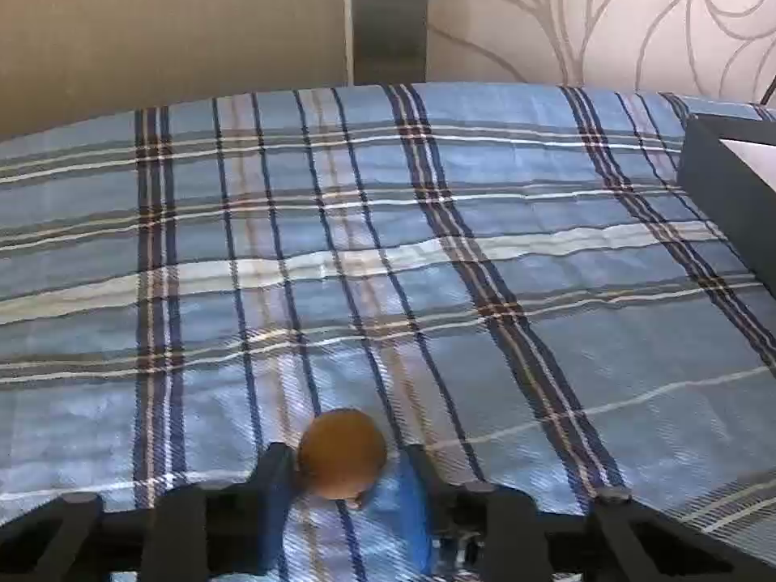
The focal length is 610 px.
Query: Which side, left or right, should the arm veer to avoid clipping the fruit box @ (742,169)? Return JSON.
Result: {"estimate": "left"}
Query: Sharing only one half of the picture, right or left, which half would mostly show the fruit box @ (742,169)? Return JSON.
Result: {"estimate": "right"}
